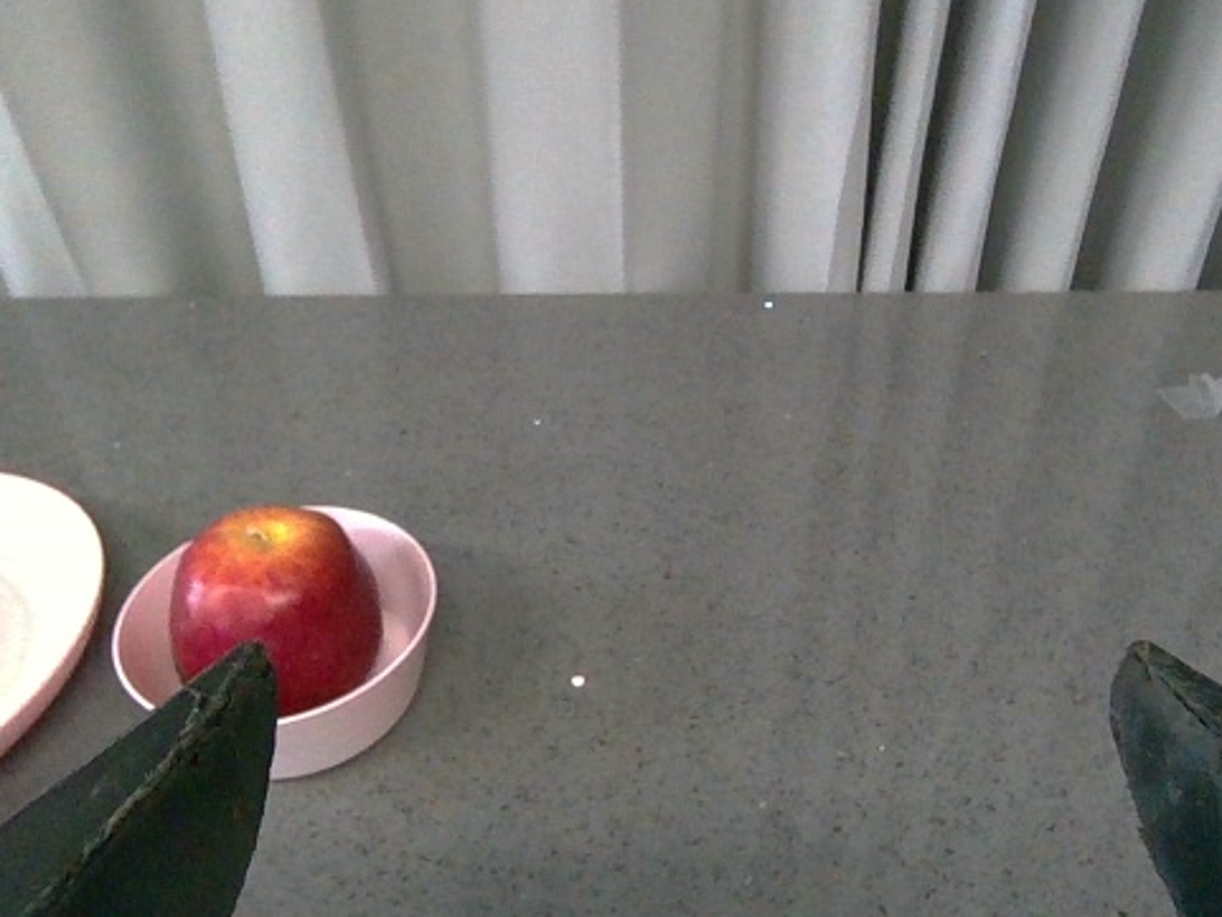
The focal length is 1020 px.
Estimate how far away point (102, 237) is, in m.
0.722
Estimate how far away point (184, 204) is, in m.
0.738
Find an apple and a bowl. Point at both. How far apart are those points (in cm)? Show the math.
Apple: at (280, 577), depth ≈ 35.9 cm
Bowl: at (318, 737), depth ≈ 36.2 cm
Gap in the image plane ≈ 5.9 cm
Depth gap = 36.2 − 35.9 = 0.3 cm
Total distance = √(gap in the image plane² + depth gap²) = √(5.9² + 0.3²) = 5.9 cm
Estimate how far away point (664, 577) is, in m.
0.470
